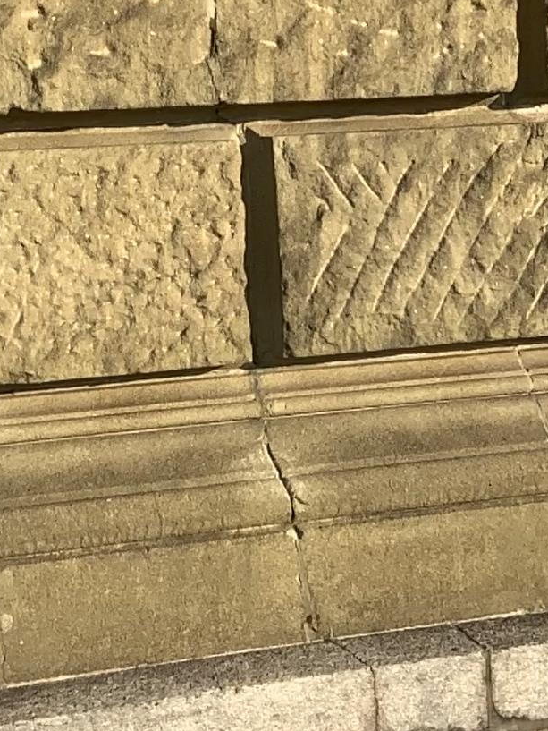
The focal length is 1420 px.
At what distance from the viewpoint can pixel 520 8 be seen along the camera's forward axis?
2.88m

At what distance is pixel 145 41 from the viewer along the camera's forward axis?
2637mm

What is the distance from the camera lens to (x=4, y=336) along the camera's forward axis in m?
2.63

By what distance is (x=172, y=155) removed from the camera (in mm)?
2691

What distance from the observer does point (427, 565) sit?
9.33ft

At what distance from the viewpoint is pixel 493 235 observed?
2.94 meters

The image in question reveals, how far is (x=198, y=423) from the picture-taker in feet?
9.07

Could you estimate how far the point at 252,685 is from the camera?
2.60m

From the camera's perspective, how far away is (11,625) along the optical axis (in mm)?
2575

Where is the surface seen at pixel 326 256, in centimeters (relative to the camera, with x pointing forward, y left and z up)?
(285, -10, 22)
